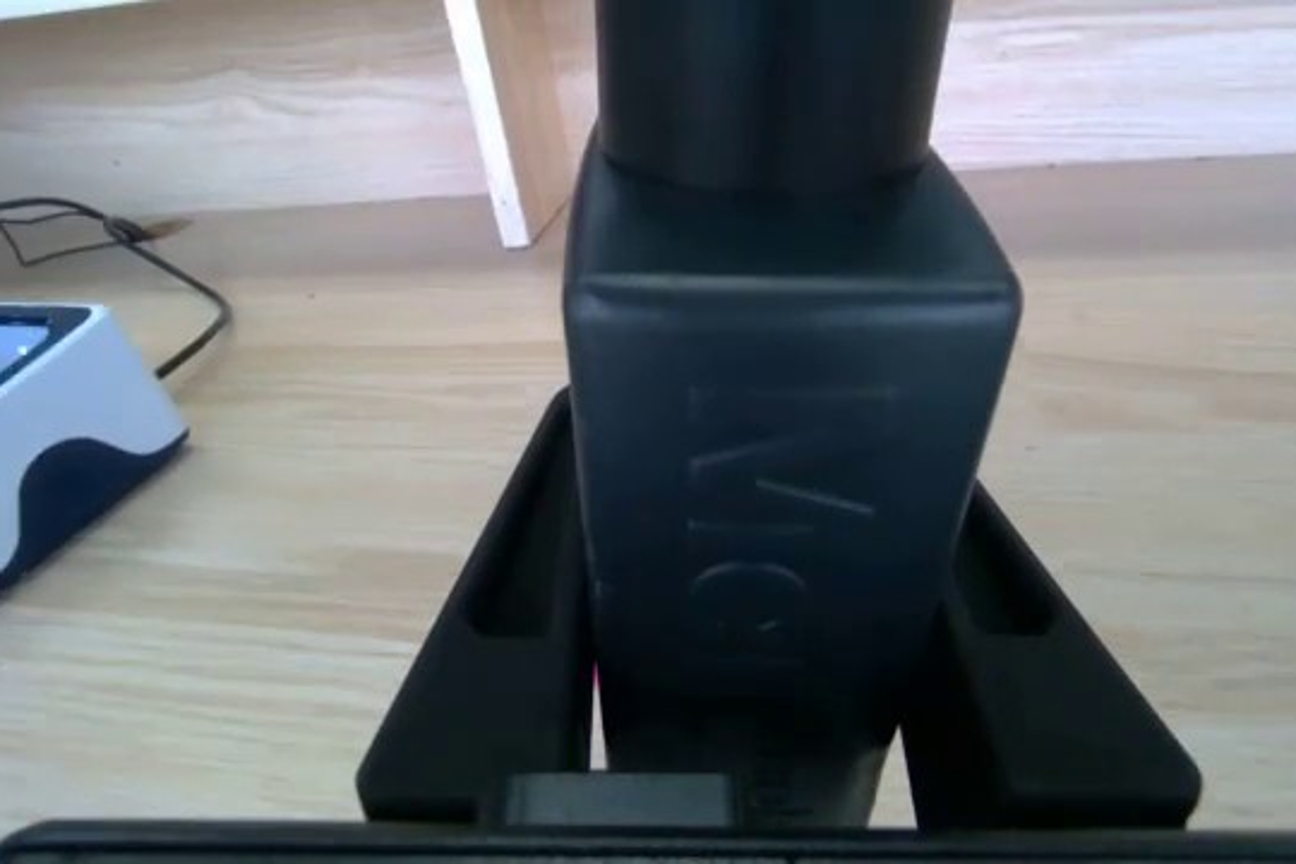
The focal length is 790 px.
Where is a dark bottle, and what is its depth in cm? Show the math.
Location: (793, 296)
Opposite edges: (572, 367), (1004, 367)
Size in the image = 1004 - 572 = 432 px
Physical size: about 3.3 cm
Distance = focal length * physical size / size in the image = 790 * 3.3 / 432 = 6.0 cm
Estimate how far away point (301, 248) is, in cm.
53.5
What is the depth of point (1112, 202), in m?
0.430
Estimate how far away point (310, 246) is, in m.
0.538
